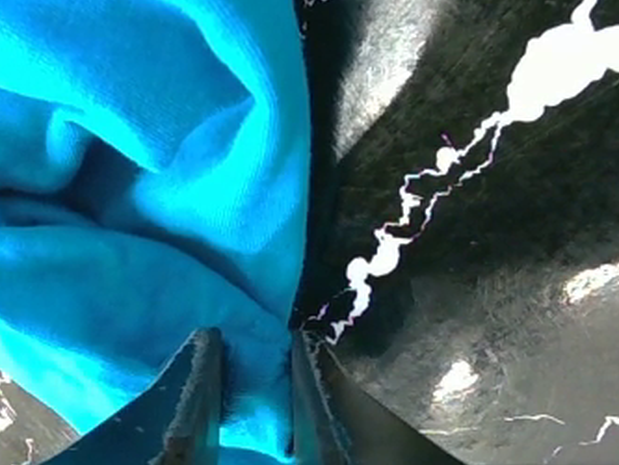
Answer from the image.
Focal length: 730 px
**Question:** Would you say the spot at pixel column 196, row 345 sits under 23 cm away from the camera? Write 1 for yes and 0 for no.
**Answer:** 1

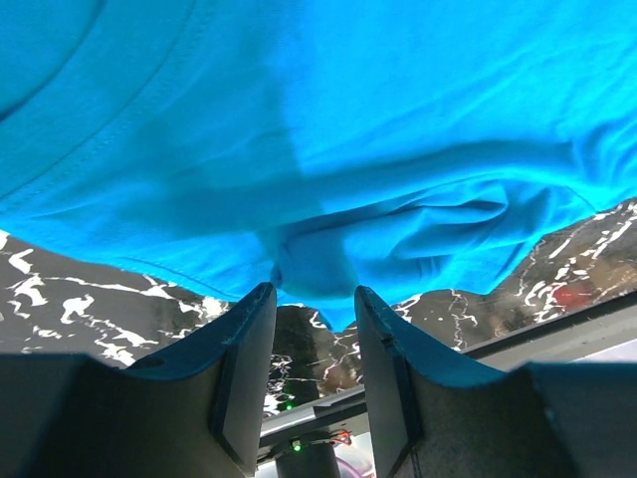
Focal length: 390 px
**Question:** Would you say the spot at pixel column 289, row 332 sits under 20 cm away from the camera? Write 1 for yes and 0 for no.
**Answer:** 0

